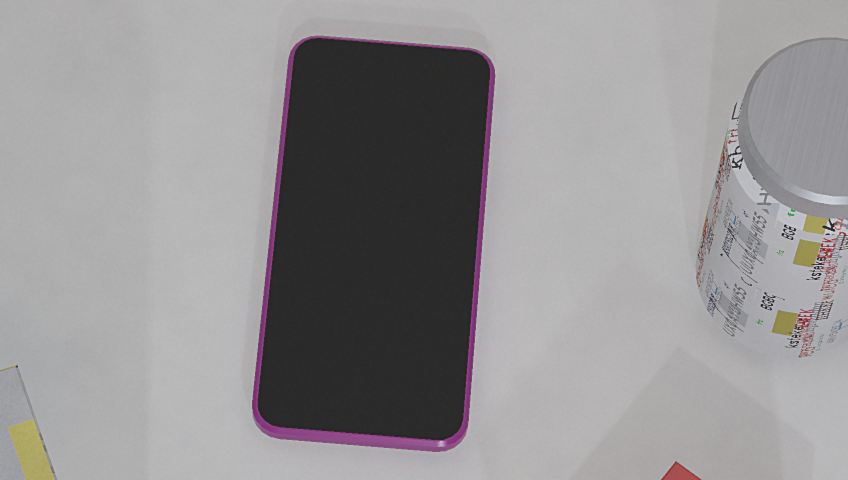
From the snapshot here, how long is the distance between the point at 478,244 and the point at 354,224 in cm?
4.6

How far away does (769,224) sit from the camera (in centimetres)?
114.3

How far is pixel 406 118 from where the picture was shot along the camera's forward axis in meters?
1.265

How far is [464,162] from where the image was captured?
125.8cm

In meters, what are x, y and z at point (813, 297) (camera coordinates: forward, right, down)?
(1.183, 0.134, 0.020)

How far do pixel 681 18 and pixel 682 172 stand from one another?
6.5 centimetres

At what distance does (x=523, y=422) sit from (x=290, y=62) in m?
0.164

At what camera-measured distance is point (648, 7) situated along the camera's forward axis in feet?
4.254

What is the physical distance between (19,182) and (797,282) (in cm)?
29.2

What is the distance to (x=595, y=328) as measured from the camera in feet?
4.073

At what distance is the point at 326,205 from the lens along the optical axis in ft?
4.100

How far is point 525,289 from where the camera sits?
1247 millimetres

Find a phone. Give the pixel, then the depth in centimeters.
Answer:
[375, 245], 124.4 centimeters

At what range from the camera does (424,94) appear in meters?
1.270

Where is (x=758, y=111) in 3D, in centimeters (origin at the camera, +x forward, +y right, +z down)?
(113.1, 11.0, -4.2)
